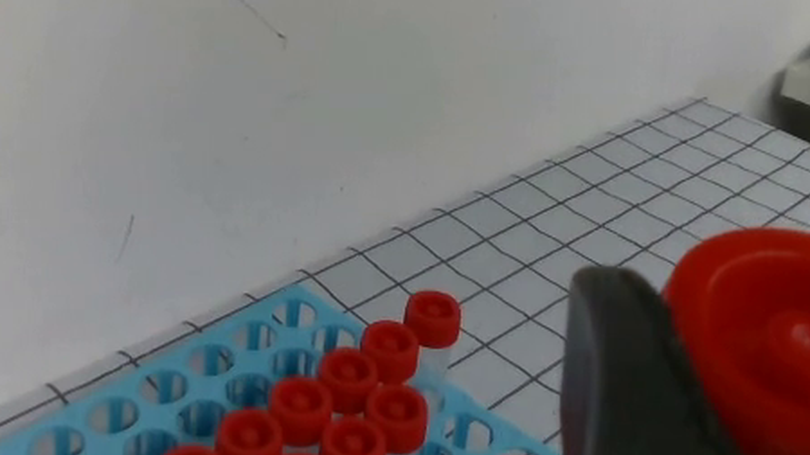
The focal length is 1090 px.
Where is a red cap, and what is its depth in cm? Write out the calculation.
Location: (351, 441)
Endpoints: (321, 454), (386, 454)
Apparent size = 386 − 321 = 65 px
Physical size ≈ 2.9 cm
Depth = focal length × physical size / apparent size = 1090 × 2.9 / 65 = 48.6 cm
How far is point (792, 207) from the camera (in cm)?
95.2
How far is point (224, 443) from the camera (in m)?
0.487
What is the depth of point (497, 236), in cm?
85.7
